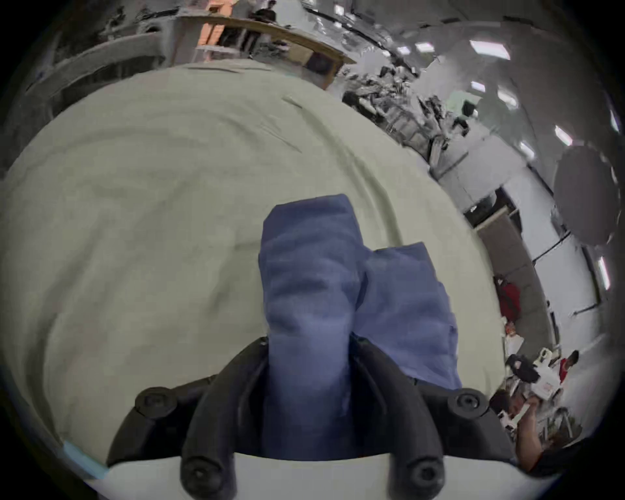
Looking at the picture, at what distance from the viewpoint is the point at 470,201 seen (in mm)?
2239

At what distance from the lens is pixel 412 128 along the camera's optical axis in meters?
3.21

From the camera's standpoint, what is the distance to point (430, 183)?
2.215ft

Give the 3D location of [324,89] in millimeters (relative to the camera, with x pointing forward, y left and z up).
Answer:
(1590, -134, 1845)

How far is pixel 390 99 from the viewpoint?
3227 millimetres

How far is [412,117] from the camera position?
9.024 feet

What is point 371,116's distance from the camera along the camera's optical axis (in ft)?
9.20

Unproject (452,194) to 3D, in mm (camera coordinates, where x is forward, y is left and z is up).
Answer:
(2598, -2511, 1014)

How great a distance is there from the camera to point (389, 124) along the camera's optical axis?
3666 mm

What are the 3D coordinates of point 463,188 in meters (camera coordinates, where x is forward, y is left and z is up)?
(2.396, -2.624, 1.087)

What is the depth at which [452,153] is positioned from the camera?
8.846 feet

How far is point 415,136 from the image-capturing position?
10.781 feet
